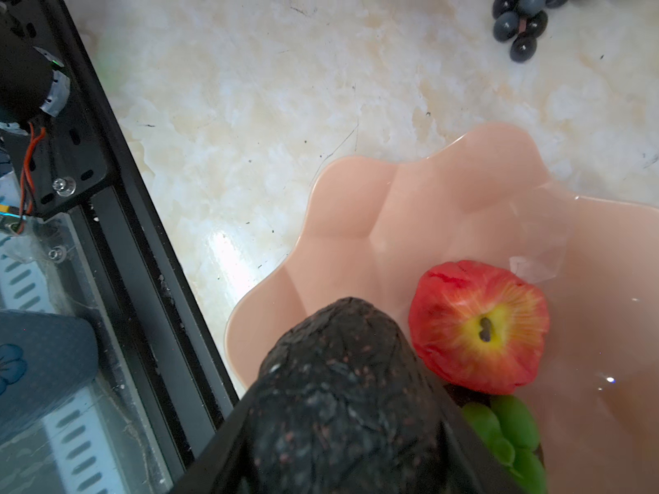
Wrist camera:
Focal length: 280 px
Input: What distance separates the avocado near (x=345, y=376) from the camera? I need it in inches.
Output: 2.6
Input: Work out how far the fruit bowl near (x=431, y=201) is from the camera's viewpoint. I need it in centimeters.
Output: 17.4
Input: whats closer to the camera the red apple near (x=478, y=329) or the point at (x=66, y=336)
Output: red apple near (x=478, y=329)
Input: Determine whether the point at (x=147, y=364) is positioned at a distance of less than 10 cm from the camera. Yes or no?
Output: No.
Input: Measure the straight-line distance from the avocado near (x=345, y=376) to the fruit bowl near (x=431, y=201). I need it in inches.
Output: 5.3
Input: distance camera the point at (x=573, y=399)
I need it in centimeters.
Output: 16.7
